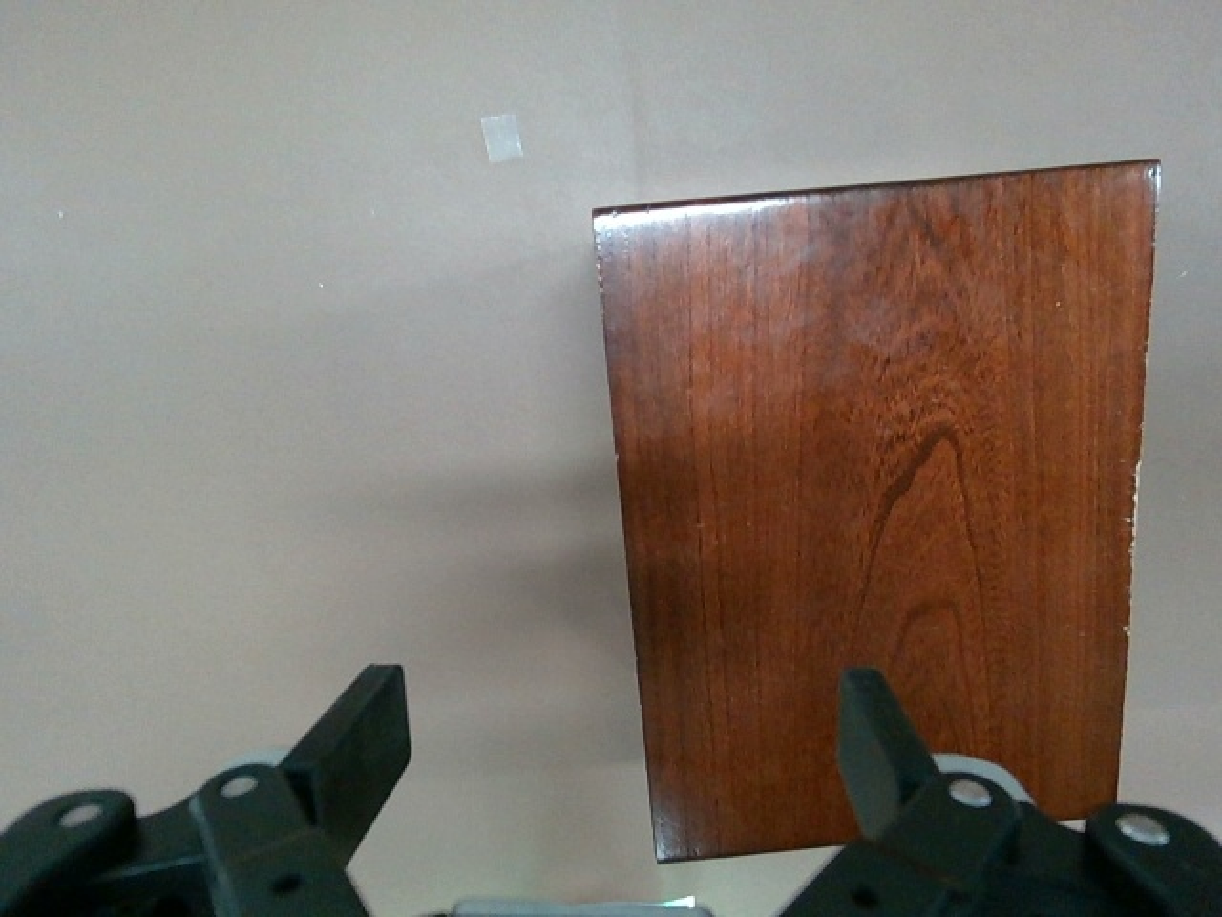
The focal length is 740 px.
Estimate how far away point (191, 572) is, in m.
0.575
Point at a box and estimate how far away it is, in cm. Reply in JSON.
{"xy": [879, 499], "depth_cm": 36.1}
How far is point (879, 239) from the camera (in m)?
0.334
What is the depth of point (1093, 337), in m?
0.346
